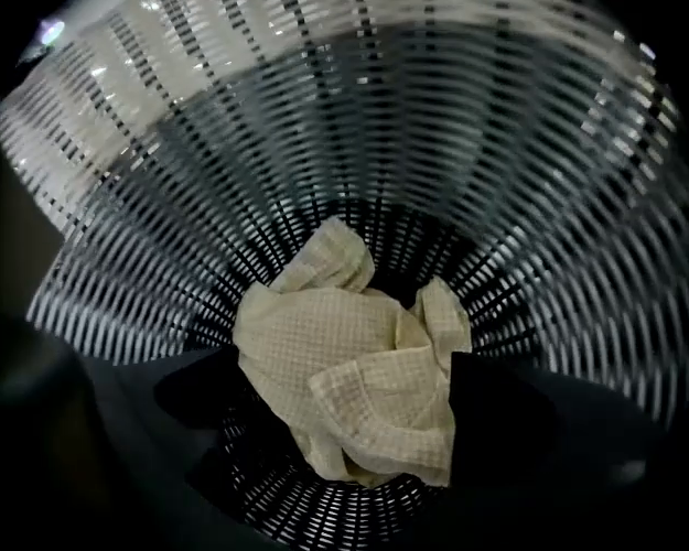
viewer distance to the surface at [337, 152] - 12.6 centimetres
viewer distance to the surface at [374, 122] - 9.7 centimetres
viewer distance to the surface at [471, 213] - 10.8 centimetres
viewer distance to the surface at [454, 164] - 9.5 centimetres
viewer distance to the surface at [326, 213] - 18.2 centimetres
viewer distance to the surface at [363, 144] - 11.6 centimetres
